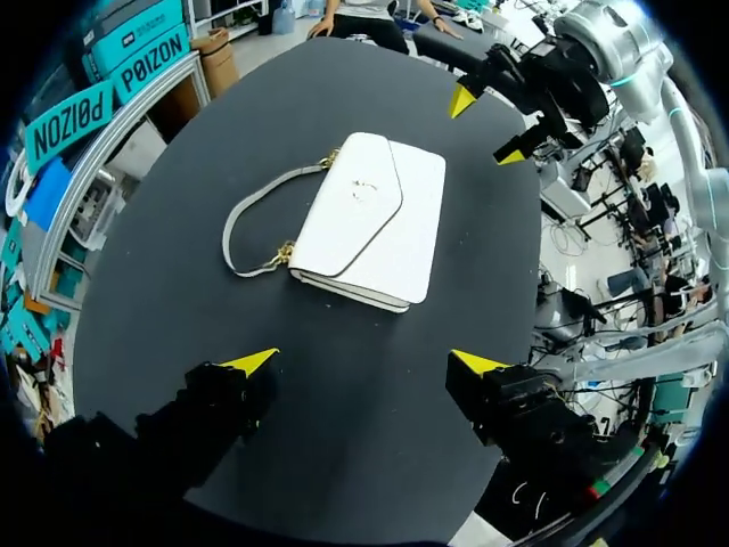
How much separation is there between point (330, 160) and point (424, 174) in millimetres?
129

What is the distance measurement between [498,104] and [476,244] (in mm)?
511

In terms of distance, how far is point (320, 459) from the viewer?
0.678 feet

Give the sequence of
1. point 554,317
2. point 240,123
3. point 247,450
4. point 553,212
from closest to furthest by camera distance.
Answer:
1. point 247,450
2. point 240,123
3. point 554,317
4. point 553,212

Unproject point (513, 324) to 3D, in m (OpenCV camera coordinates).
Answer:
(0.211, 0.075, 0.290)

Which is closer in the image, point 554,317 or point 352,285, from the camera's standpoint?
point 352,285

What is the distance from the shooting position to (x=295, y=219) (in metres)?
0.282

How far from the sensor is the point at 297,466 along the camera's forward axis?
0.199m

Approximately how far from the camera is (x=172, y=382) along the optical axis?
0.655ft

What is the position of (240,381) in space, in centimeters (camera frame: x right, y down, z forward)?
(-4.2, 3.7, 6.8)

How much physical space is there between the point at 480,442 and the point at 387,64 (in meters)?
0.788

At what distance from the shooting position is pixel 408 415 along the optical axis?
0.237 meters

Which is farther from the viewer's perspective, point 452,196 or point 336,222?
point 452,196

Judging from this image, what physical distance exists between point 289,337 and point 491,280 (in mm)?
269

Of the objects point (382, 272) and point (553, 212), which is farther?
point (553, 212)

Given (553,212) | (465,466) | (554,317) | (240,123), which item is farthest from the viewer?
(553,212)

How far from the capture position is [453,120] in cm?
39.9

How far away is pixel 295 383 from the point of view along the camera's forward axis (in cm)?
23.0

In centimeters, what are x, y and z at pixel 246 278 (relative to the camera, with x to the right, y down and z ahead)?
(-13.4, 0.9, 25.3)

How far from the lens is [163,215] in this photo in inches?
9.95

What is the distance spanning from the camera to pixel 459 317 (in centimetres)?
28.0

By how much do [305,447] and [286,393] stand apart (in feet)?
0.224

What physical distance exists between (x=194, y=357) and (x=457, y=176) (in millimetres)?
449
